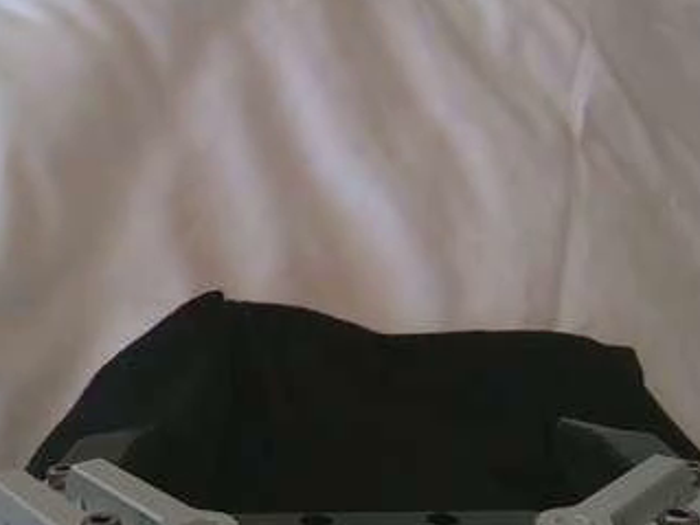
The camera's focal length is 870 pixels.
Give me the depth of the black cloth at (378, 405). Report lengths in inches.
12 in.
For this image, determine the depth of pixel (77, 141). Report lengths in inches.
13 in.
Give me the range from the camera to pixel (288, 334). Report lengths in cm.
32 cm.
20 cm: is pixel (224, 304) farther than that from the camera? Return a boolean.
True
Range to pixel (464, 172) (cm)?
44 cm.
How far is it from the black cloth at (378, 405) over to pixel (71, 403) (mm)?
111 mm.
